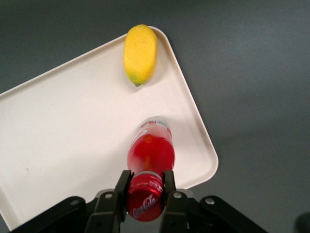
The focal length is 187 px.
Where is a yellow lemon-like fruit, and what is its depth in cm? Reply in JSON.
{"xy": [140, 54], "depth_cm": 24.9}
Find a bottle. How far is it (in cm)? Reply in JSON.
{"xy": [151, 150], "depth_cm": 16.9}
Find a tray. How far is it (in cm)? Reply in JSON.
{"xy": [73, 145], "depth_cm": 31.0}
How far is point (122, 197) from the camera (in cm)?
11.7
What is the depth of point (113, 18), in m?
0.29
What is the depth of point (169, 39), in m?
0.29
